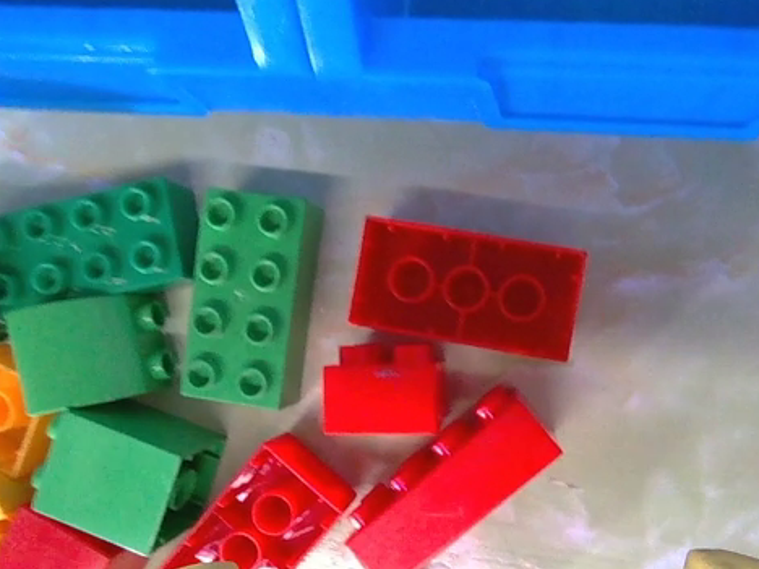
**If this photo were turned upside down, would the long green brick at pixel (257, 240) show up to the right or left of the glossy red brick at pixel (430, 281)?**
Right.

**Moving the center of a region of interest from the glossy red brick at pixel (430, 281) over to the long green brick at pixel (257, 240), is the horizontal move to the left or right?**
Left.

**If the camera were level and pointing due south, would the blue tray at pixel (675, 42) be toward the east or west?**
West.

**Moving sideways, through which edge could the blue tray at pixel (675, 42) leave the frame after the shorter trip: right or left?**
Right.

